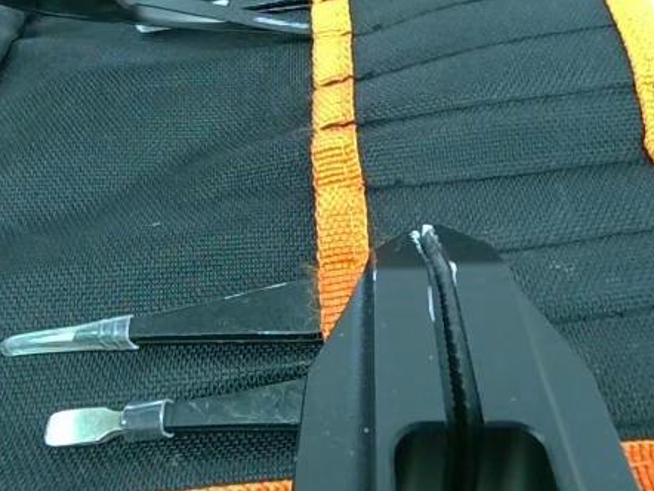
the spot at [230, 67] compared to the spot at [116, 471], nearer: the spot at [116, 471]
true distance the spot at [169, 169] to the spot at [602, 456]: 104 mm
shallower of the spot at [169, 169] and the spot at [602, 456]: the spot at [602, 456]
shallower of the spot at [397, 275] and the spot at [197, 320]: the spot at [397, 275]
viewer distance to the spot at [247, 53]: 146 mm
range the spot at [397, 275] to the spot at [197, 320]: 46 mm
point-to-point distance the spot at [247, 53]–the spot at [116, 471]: 99 mm
